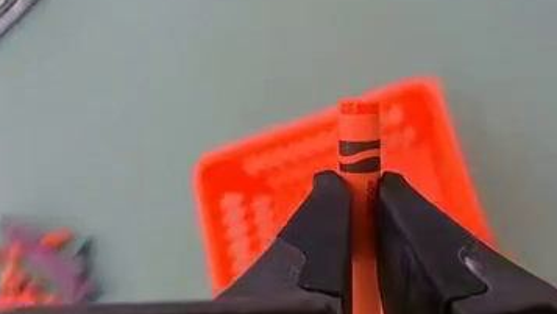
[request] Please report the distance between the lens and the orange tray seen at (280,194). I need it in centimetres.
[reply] 26.5 cm
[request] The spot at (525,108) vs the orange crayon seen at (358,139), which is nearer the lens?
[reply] The orange crayon seen at (358,139)
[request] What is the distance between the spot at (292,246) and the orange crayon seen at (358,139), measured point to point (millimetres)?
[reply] 32 mm
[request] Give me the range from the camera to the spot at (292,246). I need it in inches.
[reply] 2.9 in
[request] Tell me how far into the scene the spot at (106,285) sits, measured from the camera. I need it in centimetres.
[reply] 31.9 cm
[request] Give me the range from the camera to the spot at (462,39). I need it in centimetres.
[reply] 25.2 cm
